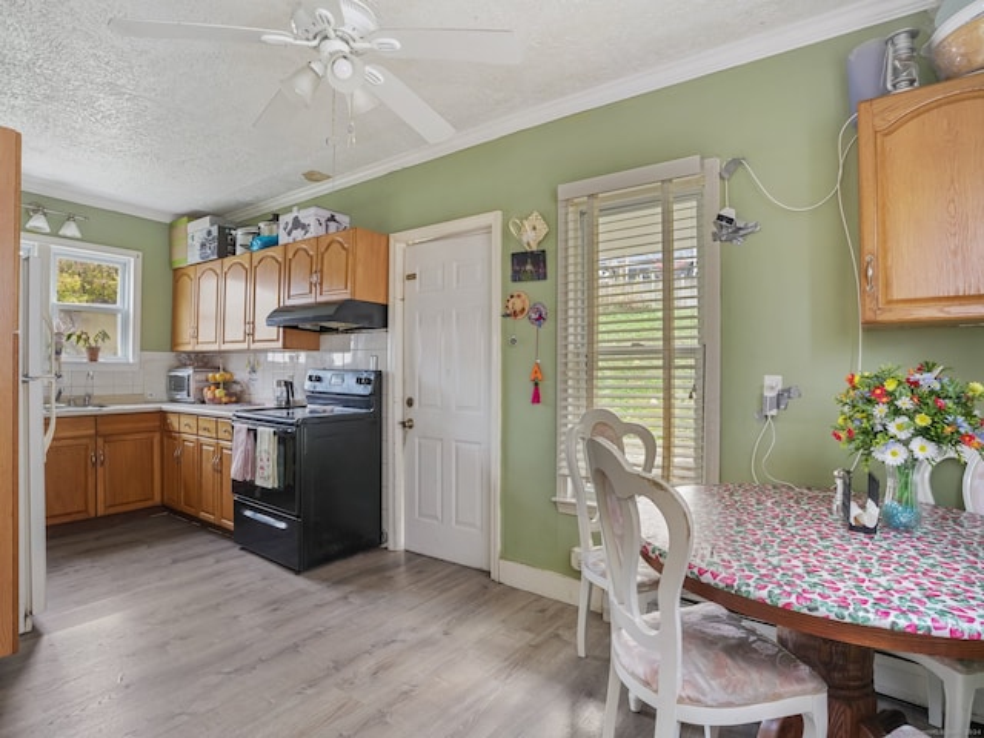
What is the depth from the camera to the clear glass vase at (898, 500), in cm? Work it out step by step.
Opposite edges: (905, 462), (908, 531)
Real size across the line of sight ≈ 19.6 cm
Size in pixels = √((908 - 905)² + (531 - 462)²) = 69 px
Focal length ≈ 490 px
Depth = focal length × real size / size in pixels = 490 × 19.6 / 69 = 139.2 cm
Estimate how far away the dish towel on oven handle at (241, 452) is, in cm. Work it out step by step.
Opposite edges: (244, 424), (242, 481)
Real size across the line of sight ≈ 37.8 cm
Size in pixels = √((244 - 242)² + (481 - 424)²) = 57 px
Depth = focal length × real size / size in pixels = 490 × 37.8 / 57 = 324.9 cm
